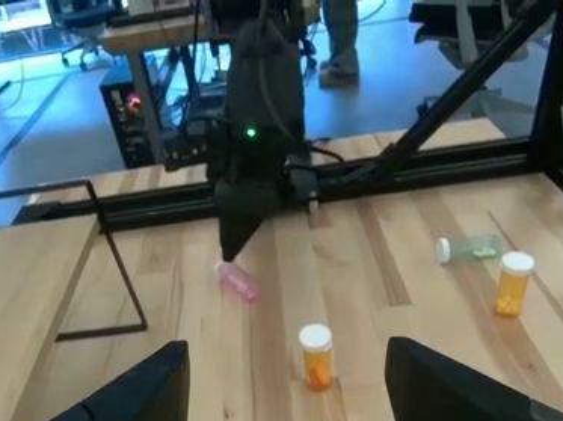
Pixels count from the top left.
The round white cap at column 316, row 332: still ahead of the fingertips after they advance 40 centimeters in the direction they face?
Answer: no
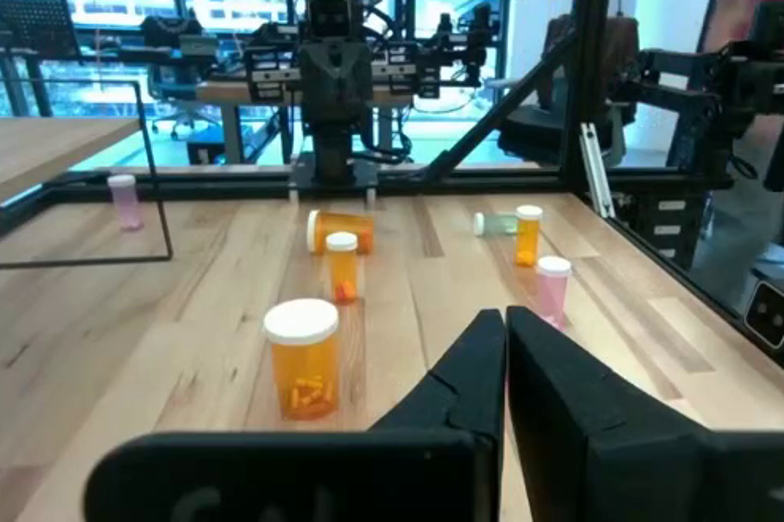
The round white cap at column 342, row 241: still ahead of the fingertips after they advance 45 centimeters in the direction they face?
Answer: no
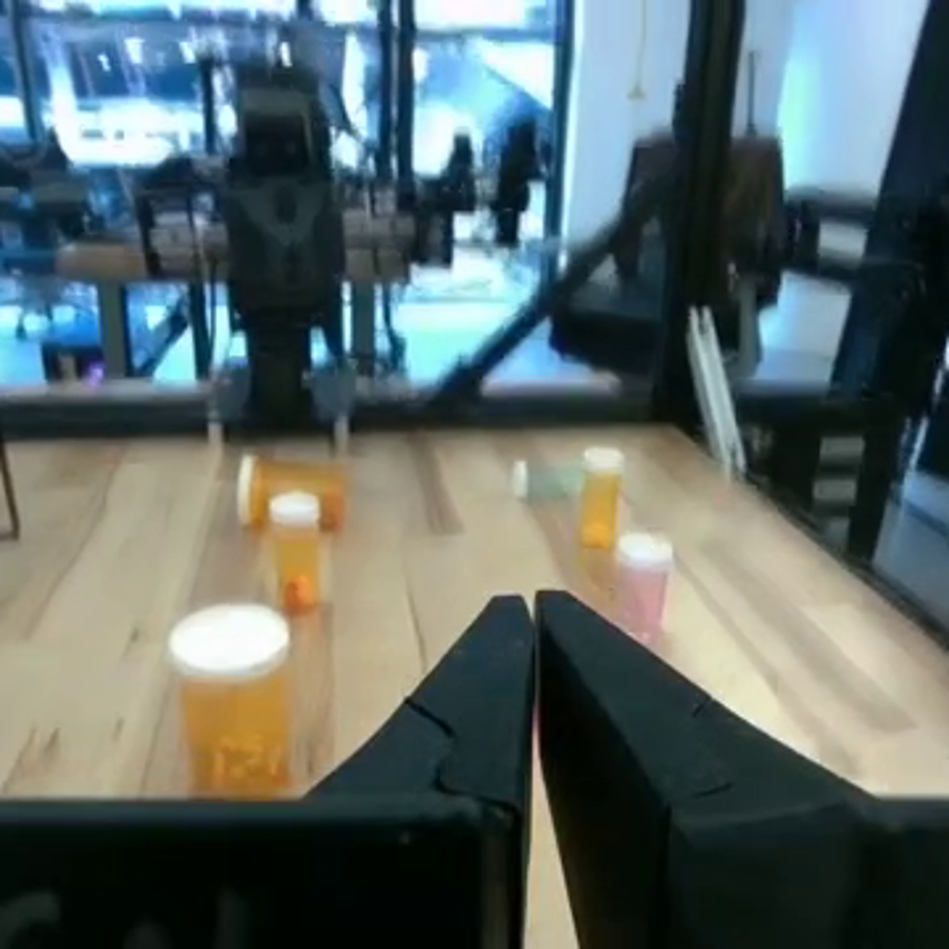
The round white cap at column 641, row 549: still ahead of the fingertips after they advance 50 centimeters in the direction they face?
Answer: no
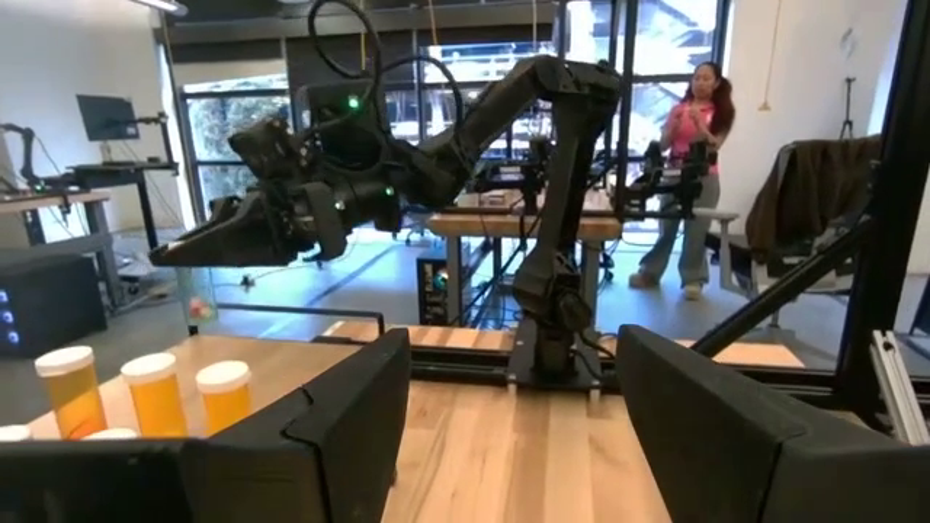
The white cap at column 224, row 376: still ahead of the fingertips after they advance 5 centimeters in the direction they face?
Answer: yes
